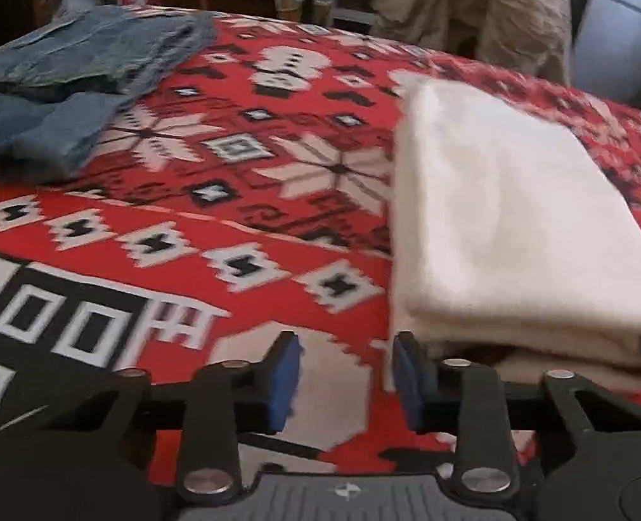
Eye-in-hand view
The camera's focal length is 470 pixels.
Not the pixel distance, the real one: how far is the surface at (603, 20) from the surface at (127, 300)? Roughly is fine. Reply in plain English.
It comes to 175 centimeters.
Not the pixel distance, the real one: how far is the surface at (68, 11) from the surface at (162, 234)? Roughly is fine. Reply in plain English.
It comes to 204 centimeters.
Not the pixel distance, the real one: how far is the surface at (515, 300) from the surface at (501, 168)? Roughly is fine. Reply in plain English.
It comes to 10 centimeters.
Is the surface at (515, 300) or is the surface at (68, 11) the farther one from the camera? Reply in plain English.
Looks like the surface at (68, 11).
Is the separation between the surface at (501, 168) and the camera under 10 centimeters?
No.
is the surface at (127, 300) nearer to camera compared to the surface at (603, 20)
Yes.
